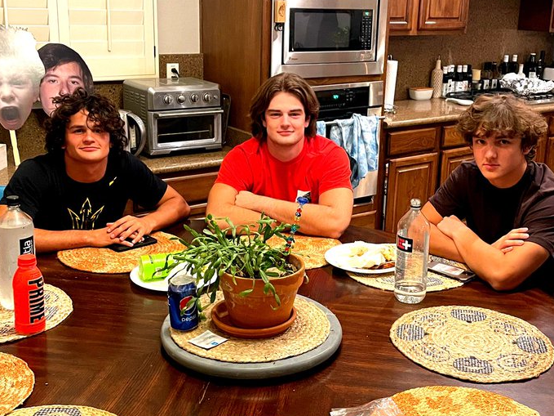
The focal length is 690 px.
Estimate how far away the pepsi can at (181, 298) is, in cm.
145.5
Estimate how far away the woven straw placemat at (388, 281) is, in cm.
184.7
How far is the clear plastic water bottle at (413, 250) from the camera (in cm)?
175.9
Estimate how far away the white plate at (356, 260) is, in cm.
194.4
